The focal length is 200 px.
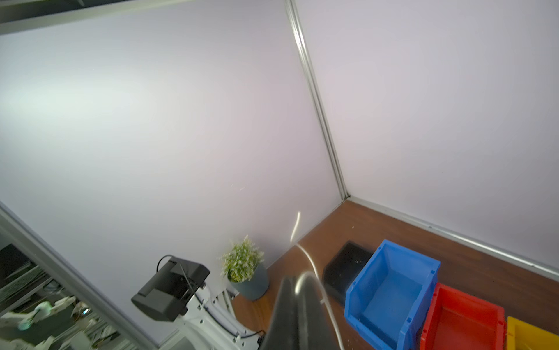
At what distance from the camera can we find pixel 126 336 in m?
0.64

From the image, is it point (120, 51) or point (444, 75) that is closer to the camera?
point (444, 75)

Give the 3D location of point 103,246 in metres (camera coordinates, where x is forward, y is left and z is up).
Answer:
(0.584, 0.554, -0.195)

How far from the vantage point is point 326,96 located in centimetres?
82.9

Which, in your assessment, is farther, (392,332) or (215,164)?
(215,164)

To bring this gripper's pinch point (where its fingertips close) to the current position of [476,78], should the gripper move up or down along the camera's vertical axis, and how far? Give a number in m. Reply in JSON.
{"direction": "up", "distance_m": 0.255}

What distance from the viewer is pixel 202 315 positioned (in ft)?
1.09

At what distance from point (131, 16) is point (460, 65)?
835mm

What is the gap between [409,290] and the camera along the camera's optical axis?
58.5cm

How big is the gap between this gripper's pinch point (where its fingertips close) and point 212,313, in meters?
0.34

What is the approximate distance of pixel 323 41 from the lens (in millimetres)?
705

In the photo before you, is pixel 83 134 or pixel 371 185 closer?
pixel 83 134

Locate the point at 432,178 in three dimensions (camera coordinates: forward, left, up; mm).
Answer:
(636, -470, -6)

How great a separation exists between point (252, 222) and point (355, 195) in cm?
53.7

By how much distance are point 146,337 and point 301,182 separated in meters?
0.79

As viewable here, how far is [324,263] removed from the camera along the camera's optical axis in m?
0.79

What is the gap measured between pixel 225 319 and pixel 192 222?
425 millimetres

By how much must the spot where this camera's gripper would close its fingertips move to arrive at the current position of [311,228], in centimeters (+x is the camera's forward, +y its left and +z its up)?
(89.0, -12.1, -19.5)

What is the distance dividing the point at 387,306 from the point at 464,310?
17.6cm

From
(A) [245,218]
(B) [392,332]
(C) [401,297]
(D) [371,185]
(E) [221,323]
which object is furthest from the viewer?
(D) [371,185]

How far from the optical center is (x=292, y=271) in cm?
81.7

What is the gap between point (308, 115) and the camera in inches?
33.95

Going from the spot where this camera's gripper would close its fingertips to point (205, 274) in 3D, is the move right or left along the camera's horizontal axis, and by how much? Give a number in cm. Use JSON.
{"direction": "left", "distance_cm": 14.9}

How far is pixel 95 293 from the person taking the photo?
585 millimetres

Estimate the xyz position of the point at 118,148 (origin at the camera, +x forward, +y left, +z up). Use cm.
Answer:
(56.0, 48.9, 7.3)

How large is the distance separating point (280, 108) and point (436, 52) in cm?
50.4

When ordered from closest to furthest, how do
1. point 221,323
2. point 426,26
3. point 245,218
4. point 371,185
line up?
point 221,323, point 426,26, point 245,218, point 371,185
